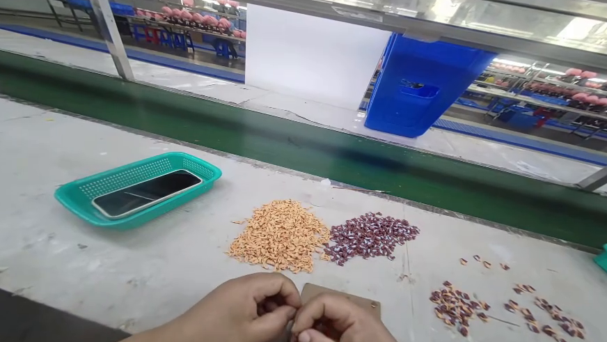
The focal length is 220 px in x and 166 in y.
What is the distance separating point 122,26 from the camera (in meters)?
4.350

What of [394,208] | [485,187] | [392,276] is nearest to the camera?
[392,276]

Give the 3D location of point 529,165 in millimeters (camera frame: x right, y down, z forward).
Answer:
(1029, -35, 941)

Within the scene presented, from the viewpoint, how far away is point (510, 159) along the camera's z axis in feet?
3.188

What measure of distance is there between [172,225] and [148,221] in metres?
0.038

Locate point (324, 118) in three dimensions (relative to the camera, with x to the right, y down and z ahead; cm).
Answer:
(9.9, -31.2, 97.9)

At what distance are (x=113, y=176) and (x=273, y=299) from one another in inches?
15.67

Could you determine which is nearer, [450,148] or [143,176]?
[143,176]

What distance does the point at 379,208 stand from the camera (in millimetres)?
510

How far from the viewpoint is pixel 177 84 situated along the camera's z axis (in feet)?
3.467

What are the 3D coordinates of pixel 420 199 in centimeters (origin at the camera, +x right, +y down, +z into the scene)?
(30.9, 9.7, 56.9)

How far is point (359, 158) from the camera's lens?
0.716 meters

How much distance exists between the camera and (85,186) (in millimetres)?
405

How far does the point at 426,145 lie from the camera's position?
0.920 m

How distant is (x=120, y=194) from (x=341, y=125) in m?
1.020

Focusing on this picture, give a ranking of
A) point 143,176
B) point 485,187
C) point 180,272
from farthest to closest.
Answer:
point 485,187 → point 143,176 → point 180,272

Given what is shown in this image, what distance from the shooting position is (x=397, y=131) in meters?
0.950

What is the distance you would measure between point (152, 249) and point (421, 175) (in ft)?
2.292

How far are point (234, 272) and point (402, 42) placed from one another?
0.946 m

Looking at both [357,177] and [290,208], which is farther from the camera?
[357,177]

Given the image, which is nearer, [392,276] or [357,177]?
[392,276]

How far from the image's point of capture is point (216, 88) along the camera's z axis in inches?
43.37

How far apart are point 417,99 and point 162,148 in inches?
35.30
